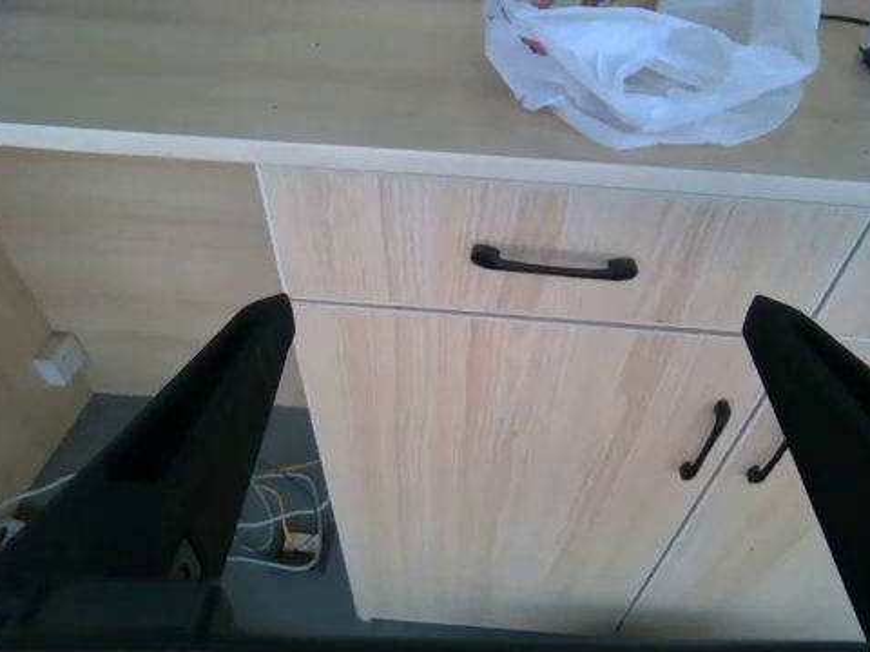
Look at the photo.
true length of the cabinet drawers at [408, 236] = 439 mm
the cabinet drawers at [408, 236] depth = 460 mm
